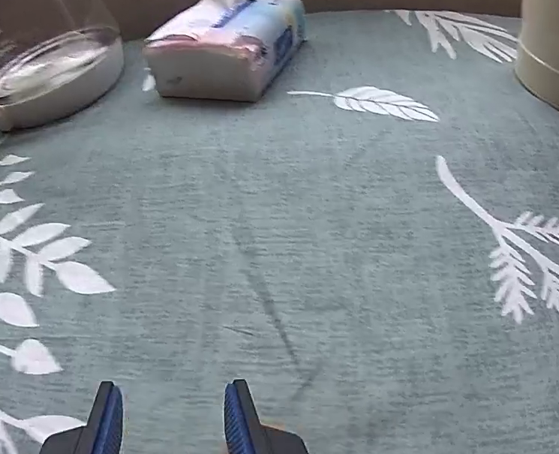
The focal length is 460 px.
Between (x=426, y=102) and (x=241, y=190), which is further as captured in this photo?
(x=426, y=102)

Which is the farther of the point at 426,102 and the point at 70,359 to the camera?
the point at 426,102

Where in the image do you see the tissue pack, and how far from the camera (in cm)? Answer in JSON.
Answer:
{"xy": [226, 40], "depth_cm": 31.7}

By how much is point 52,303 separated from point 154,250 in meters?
0.059

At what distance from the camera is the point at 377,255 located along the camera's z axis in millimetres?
212

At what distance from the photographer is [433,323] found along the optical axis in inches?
7.17

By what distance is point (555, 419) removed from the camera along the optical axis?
143 mm

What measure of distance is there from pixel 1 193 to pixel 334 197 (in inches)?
9.11

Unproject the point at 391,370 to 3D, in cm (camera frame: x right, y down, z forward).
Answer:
(4.5, 5.3, 17.0)

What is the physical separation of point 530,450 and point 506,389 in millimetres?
27

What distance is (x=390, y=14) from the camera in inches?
17.06

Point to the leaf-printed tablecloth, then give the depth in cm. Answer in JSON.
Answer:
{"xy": [252, 232], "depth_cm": 23.1}

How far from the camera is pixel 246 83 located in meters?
0.327

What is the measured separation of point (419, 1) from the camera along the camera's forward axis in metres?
0.515

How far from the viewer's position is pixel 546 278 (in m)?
0.190

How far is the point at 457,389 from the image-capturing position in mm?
159

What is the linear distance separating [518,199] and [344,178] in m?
0.099

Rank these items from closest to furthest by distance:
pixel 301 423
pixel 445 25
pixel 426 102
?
pixel 301 423, pixel 426 102, pixel 445 25

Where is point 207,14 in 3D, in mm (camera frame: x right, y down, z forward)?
(-52, -181, 359)
